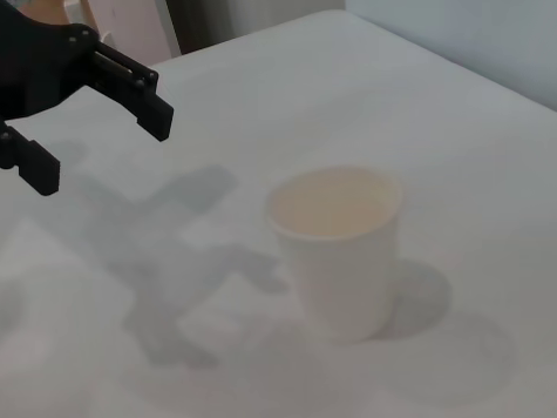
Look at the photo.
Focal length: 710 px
point (316, 245) range from camera: 354 mm.
point (147, 388) range from camera: 401 mm.
point (355, 368) range from camera: 388 mm.
point (549, 40) range from camera: 563 mm.
point (35, 386) range from camera: 417 mm.
point (446, 307) range from camera: 416 mm.
